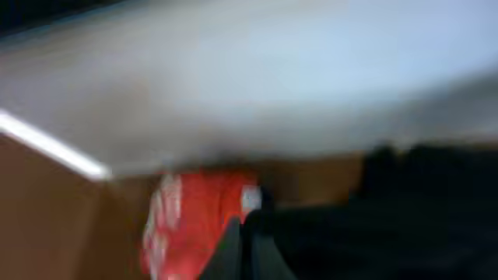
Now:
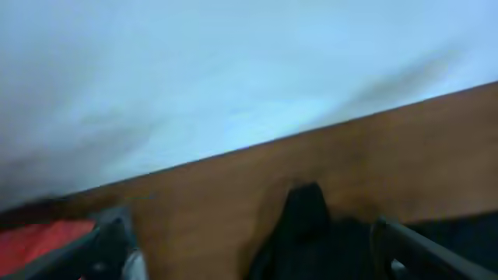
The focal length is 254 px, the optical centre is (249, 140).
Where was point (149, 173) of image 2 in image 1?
[284, 159]
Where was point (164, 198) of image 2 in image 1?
[294, 179]
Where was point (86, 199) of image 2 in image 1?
[238, 170]
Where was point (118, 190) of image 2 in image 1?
[260, 168]
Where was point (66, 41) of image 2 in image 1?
[282, 67]
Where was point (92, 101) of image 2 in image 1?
[276, 102]
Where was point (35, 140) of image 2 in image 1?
[232, 123]
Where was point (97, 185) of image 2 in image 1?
[246, 162]
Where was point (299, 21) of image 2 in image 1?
[436, 57]
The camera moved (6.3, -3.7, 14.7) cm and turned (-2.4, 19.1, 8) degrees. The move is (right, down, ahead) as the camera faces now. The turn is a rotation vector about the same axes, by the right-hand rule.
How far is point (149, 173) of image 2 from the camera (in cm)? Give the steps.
Same point in image 1: (284, 159)
Lens distortion: small
Corrected for the turn = (284, 159) rotated by (2.4, -19.1, -8) degrees = (200, 149)
Disparity in x = 200 - 149 = 51 px
Pixels from centre = 200 - 249 = -49 px
Depth = (focal length * move right - pixels from centre * move ahead) / disparity = (254 * 6.3 - (-49) * 14.7) / 51 = (1600.2 - (-720.3)) / 51 = 2320.5 / 51 = 45.5 cm
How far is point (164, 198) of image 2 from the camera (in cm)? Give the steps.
Same point in image 1: (294, 179)
Lens distortion: small
Corrected for the turn = (294, 179) rotated by (2.4, -19.1, -8) degrees = (213, 167)
Disparity in x = 213 - 164 = 49 px
Pixels from centre = 213 - 249 = -36 px
Depth = (focal length * move right - pixels from centre * move ahead) / disparity = (254 * 6.3 - (-36) * 14.7) / 49 = (1600.2 - (-529.2)) / 49 = 2129.4 / 49 = 43.5 cm
